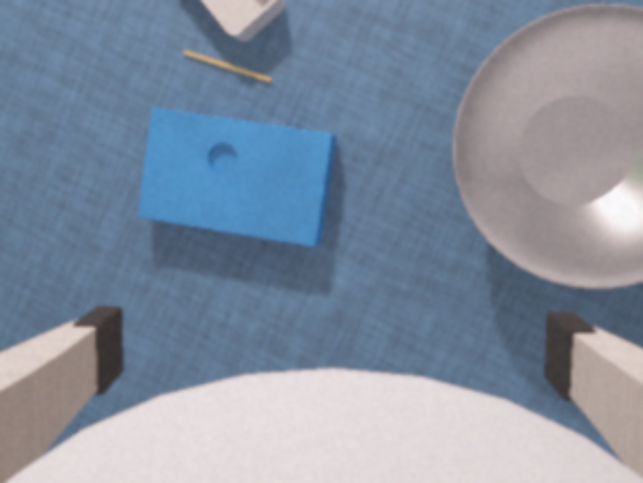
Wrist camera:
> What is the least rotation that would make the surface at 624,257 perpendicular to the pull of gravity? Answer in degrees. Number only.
55
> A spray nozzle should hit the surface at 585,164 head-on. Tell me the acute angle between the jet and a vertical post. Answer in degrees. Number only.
0
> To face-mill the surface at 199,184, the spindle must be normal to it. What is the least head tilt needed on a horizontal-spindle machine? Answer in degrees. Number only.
90
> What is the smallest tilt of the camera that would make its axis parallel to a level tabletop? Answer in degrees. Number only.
79
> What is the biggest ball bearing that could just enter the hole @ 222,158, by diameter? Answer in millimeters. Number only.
22
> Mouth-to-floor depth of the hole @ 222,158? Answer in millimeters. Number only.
6
